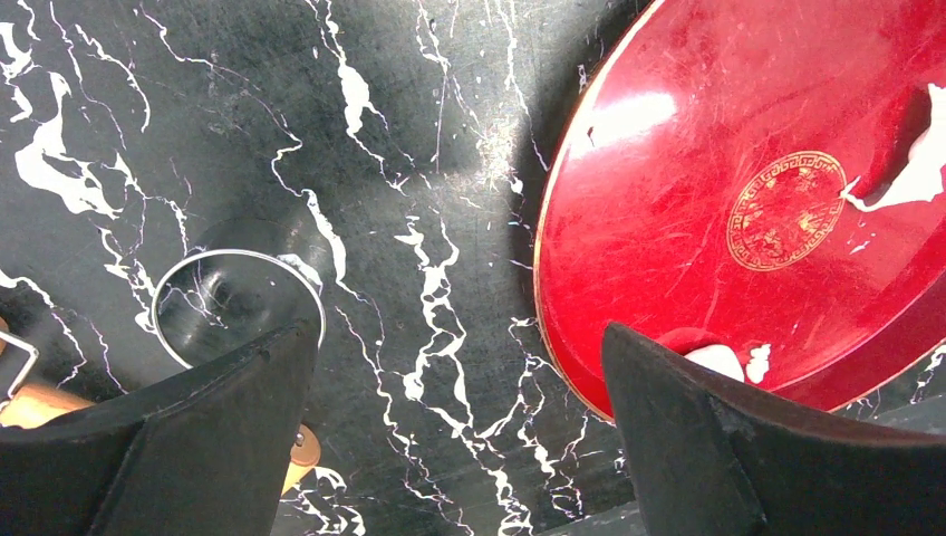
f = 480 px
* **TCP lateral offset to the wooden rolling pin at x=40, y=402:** 7.8 inches to the left
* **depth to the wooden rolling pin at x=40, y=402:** 8.8 inches
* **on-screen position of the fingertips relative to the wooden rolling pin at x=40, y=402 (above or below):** above
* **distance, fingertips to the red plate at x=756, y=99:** 7.5 inches
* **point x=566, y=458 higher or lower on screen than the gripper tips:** lower
